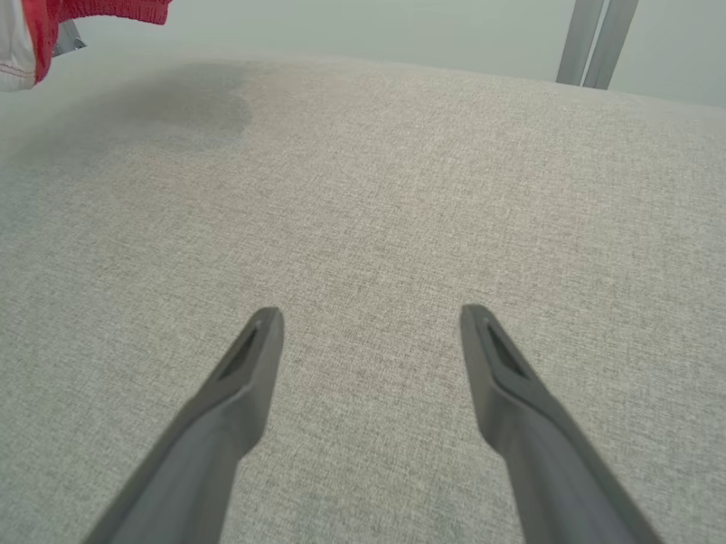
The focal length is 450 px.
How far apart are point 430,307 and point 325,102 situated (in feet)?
0.73

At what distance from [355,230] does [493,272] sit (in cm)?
7.7

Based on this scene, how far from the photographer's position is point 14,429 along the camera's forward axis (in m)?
0.19

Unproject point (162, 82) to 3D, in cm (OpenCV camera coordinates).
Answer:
(-18.3, -17.3, 40.4)

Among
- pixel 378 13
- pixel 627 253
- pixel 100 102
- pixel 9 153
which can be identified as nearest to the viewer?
pixel 627 253

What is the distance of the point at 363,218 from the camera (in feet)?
0.84

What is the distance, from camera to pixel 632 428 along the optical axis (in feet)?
0.56

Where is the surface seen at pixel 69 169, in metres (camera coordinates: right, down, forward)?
(-0.208, -0.073, 0.310)

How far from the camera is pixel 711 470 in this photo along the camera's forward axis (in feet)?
0.52

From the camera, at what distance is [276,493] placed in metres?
0.17

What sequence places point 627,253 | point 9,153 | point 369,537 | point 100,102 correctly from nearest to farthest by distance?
point 369,537 < point 627,253 < point 9,153 < point 100,102

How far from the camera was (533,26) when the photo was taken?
0.63m

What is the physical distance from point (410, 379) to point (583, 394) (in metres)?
0.07

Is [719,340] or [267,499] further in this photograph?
[719,340]

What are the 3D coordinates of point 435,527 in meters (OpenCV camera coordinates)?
(0.026, 0.091, 0.156)

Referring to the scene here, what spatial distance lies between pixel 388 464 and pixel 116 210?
0.23m

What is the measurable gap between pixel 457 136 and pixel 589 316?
0.537ft

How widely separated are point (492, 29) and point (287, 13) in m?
0.34

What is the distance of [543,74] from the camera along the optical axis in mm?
670

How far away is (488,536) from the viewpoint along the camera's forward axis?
152 millimetres

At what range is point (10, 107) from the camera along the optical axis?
1.284 ft

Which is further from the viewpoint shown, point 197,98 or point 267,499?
point 197,98

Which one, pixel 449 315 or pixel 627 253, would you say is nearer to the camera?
pixel 449 315
